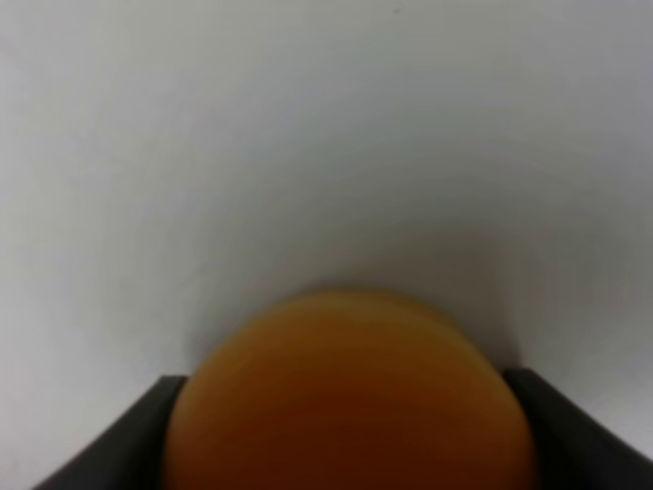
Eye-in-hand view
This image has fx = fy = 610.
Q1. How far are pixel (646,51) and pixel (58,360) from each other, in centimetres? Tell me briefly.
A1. The distance separating pixel (646,51) and pixel (58,360) is roughly 11.9 cm.

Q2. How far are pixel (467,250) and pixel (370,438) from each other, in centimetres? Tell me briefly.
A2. The distance separating pixel (467,250) and pixel (370,438) is roughly 4.3 cm.

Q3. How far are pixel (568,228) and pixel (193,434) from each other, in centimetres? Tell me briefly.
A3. The distance separating pixel (568,228) and pixel (193,434) is roughly 7.3 cm.

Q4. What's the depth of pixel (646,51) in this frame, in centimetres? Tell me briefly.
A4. Pixel (646,51) lies at roughly 9.9 cm from the camera.

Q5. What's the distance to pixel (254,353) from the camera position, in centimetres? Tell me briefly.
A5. The range from the camera to pixel (254,353) is 9.5 cm.

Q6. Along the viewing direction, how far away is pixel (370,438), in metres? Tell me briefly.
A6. From the viewpoint of this photo, pixel (370,438) is 0.086 m away.

